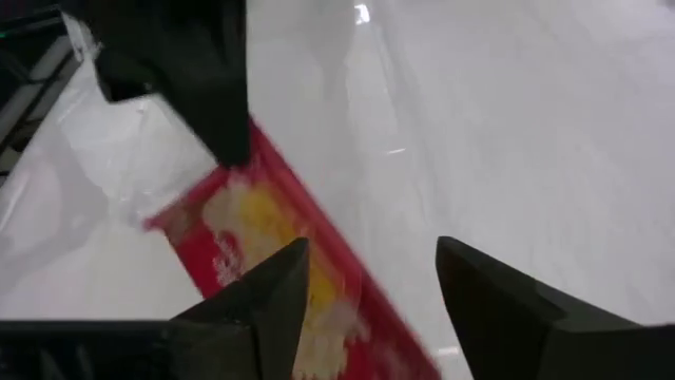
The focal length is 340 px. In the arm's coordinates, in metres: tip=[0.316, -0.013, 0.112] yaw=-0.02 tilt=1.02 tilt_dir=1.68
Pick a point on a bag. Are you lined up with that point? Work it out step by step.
Bag: pixel (264, 228)
Going straight down, the gripper lands at: (399, 341)
Gap right in the image ≈ -0.053 m
Gap up in the image ≈ 0.031 m
Image right, in the arm's axes = (cos(yaw), sin(yaw)) = (cos(-0.02), sin(-0.02)) = (1.000, -0.020)
Image up, in the arm's axes = (-sin(yaw), cos(yaw)) = (0.020, 1.000)
Move = gap right × image right + gap up × image up = -0.053 × (1.000, -0.020) + 0.031 × (0.020, 1.000) = (-0.052, 0.032) m
Goal = tip + move = (0.316, -0.013) + (-0.052, 0.032) = (0.264, 0.019) m
Distance to move = √((-0.052)² + 0.032²) = 0.061 m
Lined up (within 0.02 m)? 0.061 ≥ 0.02, so no
